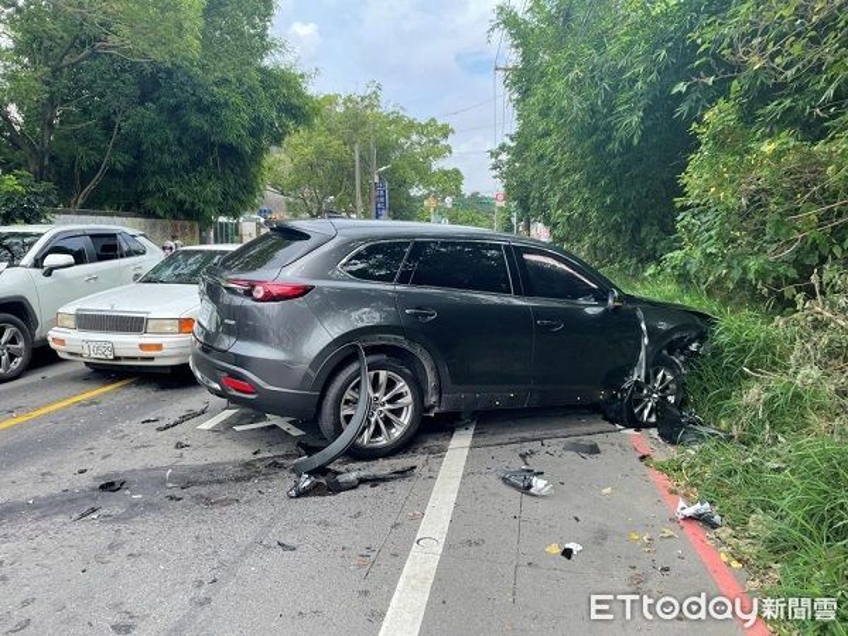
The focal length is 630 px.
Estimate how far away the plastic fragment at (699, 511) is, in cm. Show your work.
Endpoints: (677, 506), (722, 518)
Physical size ≈ 27.8 cm
Size in pixels = √((722 - 677)² + (518 - 506)²) = 47 px
Distance from the camera = focal length · physical size / size in pixels = 630 · 27.8 / 47 = 372.6 cm
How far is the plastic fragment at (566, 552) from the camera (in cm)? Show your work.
Endpoints: (544, 550), (582, 550)
Physical size ≈ 20.6 cm
Size in pixels = 582 - 544 = 38 px
Distance from the camera = focal length · physical size / size in pixels = 630 · 20.6 / 38 = 341.5 cm
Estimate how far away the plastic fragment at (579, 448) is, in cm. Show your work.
Endpoints: (563, 448), (600, 450)
Physical size ≈ 29.6 cm
Size in pixels = √((600 - 563)² + (450 - 448)²) = 37 px
Distance from the camera = focal length · physical size / size in pixels = 630 · 29.6 / 37 = 504.0 cm
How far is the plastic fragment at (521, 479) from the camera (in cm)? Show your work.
Endpoints: (498, 473), (552, 487)
Physical size ≈ 37.4 cm
Size in pixels = √((552 - 498)² + (487 - 473)²) = 56 px
Distance from the camera = focal length · physical size / size in pixels = 630 · 37.4 / 56 = 420.8 cm
